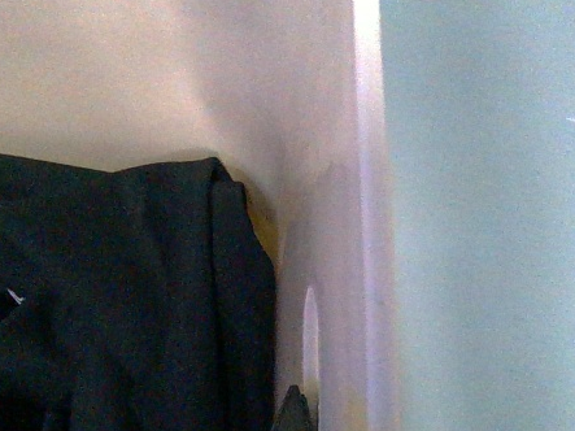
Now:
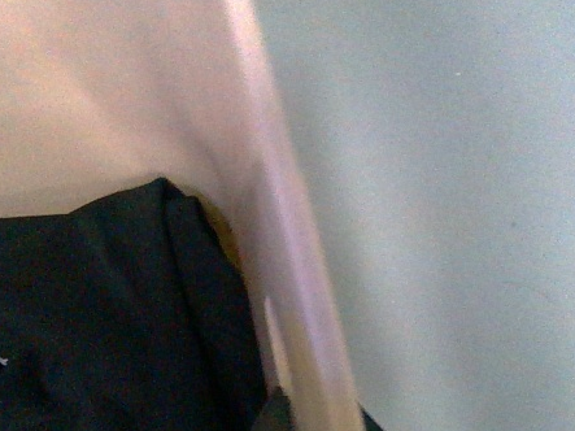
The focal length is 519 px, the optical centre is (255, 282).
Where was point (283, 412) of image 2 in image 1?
on the gripper
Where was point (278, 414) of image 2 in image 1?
on the gripper
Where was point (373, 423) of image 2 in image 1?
on the gripper
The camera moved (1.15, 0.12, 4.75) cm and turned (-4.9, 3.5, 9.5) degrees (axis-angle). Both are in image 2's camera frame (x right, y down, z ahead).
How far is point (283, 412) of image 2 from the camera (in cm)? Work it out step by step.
Same point in image 1: it moves with the camera, so can't triangulate
Depth by eye ≈ 8.5 cm
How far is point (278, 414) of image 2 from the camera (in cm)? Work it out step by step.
Same point in image 1: it moves with the camera, so can't triangulate
Depth by eye ≈ 8.4 cm
